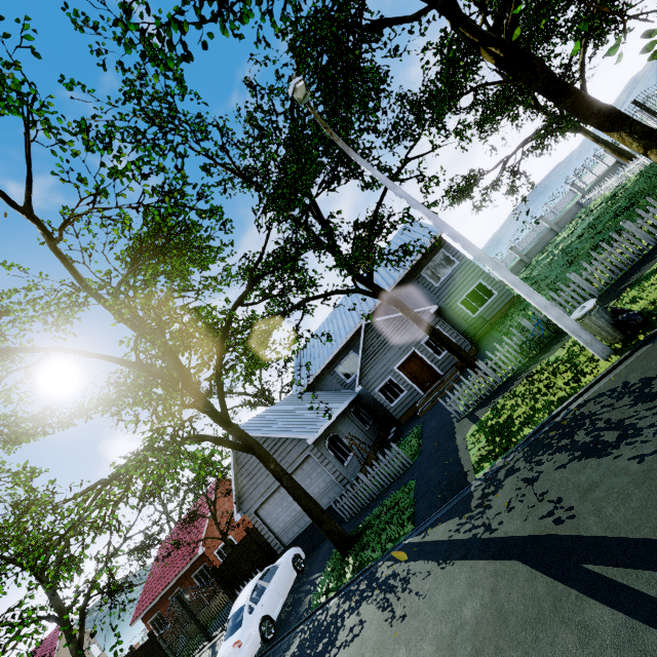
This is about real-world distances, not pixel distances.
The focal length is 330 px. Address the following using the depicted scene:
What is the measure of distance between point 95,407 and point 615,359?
53.6ft

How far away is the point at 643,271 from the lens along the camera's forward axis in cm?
905

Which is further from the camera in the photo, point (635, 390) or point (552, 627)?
point (635, 390)

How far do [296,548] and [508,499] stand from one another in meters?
11.0

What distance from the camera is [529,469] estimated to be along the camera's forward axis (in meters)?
6.60

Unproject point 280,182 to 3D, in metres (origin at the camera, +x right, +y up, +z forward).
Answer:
(-1.32, 4.04, 9.07)

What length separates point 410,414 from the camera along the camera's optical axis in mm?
19422

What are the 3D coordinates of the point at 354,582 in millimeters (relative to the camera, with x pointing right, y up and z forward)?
(733, -7118, 9203)

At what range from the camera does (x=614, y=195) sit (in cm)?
2031

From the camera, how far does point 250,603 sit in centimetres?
1140

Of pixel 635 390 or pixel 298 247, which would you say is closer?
pixel 635 390

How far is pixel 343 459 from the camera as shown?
1683cm

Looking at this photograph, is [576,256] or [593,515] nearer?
[593,515]

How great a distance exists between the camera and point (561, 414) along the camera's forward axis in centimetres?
725

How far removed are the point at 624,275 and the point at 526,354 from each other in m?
3.56

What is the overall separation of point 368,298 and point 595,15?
16218 millimetres

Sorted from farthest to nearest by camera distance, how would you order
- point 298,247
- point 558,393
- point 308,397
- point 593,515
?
point 308,397 → point 298,247 → point 558,393 → point 593,515

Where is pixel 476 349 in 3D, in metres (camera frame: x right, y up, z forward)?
(8.53, -1.21, 18.89)

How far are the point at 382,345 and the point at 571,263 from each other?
10182mm

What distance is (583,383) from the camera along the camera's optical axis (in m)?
7.32

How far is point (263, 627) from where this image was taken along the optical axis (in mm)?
10984

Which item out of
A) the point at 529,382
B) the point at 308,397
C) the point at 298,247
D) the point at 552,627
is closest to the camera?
the point at 552,627

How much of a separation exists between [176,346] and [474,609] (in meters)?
9.85
